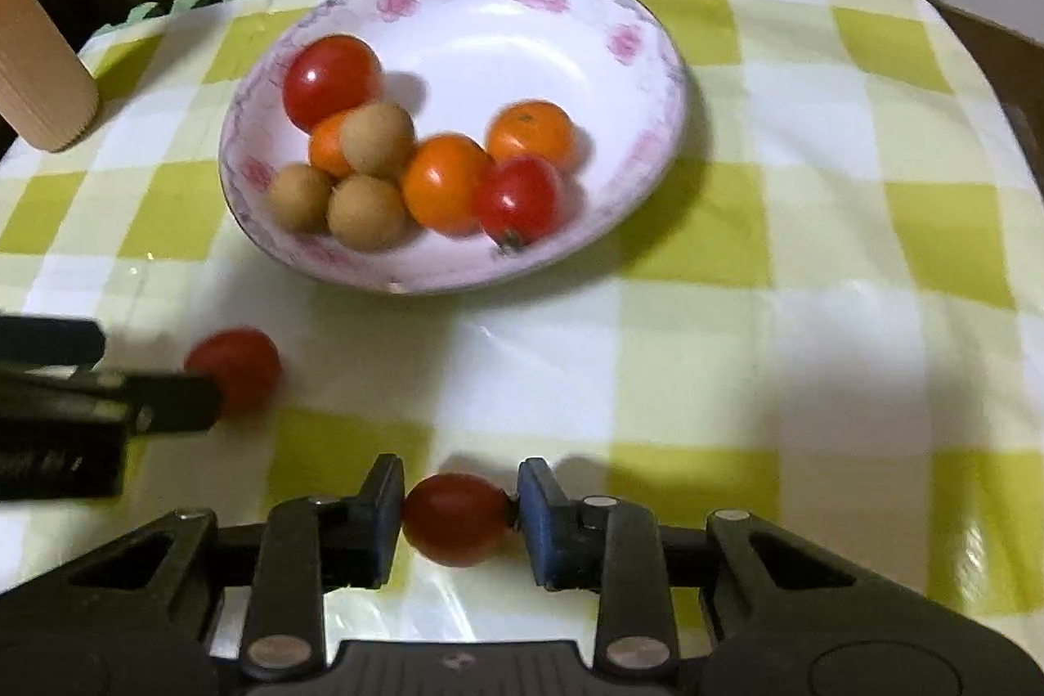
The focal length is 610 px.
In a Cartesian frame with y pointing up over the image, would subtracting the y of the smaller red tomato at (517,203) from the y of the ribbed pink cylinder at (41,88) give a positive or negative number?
Positive.

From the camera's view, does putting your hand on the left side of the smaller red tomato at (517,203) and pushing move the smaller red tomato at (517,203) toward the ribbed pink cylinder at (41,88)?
No.

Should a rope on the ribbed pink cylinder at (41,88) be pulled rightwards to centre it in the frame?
Yes.

